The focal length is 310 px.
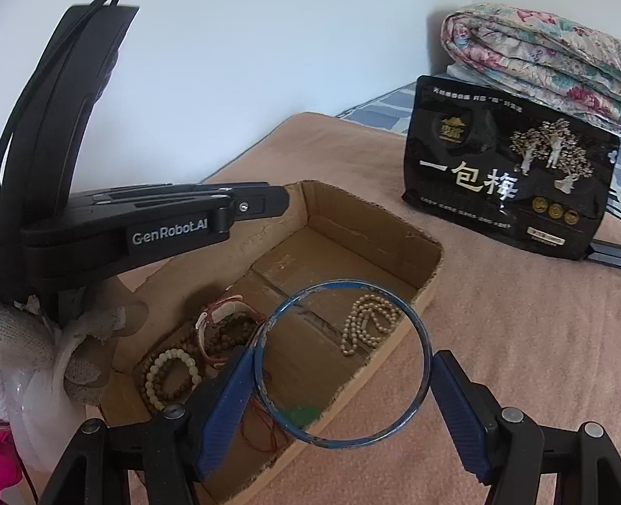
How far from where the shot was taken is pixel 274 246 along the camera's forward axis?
31.8cm

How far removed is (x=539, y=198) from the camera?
249 mm

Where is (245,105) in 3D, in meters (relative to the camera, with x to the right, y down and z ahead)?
(-0.113, -0.246, 0.467)

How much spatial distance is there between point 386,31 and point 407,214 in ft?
1.999

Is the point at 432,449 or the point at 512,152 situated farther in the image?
the point at 512,152

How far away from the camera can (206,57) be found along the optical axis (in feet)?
1.225

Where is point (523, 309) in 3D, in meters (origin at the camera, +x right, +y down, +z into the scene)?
(0.194, 0.050, 0.228)

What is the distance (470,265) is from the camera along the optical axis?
0.274 m

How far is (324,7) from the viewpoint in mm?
469

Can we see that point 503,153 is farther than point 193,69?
No

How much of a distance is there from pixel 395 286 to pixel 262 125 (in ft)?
1.290

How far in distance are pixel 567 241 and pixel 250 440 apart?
35.9 centimetres

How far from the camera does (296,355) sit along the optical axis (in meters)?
0.231

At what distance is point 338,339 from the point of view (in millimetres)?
235

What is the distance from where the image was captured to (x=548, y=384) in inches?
6.87

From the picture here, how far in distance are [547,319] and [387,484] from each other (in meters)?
0.201

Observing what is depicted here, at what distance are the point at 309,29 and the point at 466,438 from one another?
0.635 m

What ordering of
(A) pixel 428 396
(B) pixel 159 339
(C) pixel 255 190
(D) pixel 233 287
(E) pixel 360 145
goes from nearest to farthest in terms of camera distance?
(C) pixel 255 190, (A) pixel 428 396, (B) pixel 159 339, (D) pixel 233 287, (E) pixel 360 145

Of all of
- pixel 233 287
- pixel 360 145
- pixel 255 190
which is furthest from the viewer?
pixel 360 145

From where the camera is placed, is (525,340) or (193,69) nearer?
(525,340)

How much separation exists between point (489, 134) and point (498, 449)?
11.84 inches

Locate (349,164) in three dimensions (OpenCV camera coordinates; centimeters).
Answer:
(5.5, -12.7, 42.9)

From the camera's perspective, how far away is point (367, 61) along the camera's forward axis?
63.8 centimetres
